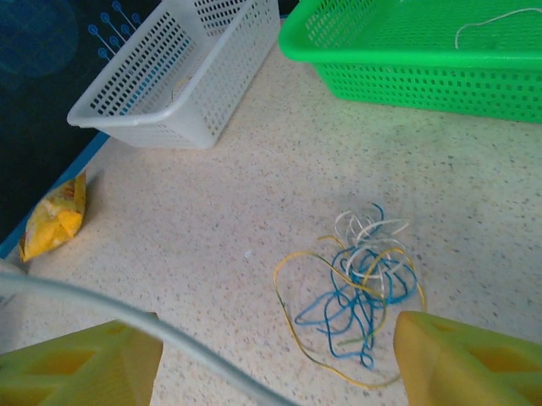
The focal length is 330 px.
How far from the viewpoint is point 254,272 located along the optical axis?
0.334 meters

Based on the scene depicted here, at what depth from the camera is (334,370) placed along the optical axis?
9.24 inches

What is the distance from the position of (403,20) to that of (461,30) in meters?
0.087

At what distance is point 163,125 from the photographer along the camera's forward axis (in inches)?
16.20

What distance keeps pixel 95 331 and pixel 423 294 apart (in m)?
0.241

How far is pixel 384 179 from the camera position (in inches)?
12.87

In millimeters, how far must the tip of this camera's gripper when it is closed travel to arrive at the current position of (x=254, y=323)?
224

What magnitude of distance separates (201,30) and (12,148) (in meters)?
0.420

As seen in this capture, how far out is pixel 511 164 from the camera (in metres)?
0.280

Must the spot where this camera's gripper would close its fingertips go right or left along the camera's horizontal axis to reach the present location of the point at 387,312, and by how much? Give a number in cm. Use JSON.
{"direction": "right", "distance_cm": 8.9}

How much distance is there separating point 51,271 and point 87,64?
16.55 inches

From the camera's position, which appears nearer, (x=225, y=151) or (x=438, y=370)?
(x=438, y=370)

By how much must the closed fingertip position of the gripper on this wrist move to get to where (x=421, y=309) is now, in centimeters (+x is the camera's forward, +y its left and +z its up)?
(15.8, -11.2, -4.4)

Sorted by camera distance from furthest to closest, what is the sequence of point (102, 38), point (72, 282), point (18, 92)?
point (102, 38)
point (18, 92)
point (72, 282)

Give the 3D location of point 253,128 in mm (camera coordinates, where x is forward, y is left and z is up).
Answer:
(462, 26, 109)

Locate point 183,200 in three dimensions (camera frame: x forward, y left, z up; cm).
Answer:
(44.4, 11.9, 0.7)

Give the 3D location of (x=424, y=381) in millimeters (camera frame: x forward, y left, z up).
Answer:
(77, -36, -41)

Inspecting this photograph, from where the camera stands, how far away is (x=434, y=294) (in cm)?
25.3

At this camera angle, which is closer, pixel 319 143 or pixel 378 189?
pixel 378 189

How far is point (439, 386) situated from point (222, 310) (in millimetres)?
277

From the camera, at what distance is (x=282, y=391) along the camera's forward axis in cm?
26.2

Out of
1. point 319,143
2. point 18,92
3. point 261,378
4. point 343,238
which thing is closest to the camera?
point 261,378

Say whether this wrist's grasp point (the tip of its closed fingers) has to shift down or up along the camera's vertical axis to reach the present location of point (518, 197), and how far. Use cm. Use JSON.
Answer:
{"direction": "up", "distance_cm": 4.2}

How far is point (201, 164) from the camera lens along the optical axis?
1.542 ft

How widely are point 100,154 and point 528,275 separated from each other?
662 millimetres

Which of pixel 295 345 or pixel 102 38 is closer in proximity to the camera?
pixel 295 345

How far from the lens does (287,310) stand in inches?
11.70
